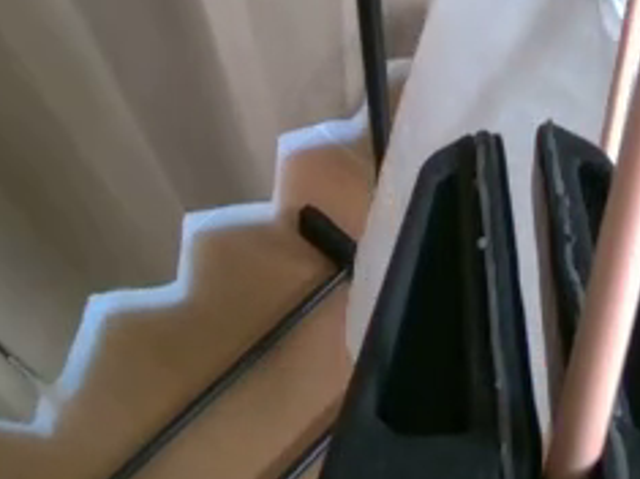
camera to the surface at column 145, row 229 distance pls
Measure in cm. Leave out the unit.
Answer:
124.6
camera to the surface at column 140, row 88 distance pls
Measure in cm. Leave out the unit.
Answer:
112.5
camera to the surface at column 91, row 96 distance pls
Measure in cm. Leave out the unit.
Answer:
105.3
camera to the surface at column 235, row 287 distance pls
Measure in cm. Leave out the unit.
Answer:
137.6
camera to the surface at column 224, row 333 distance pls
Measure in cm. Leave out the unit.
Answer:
134.0
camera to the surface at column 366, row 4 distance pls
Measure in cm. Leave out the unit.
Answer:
76.5
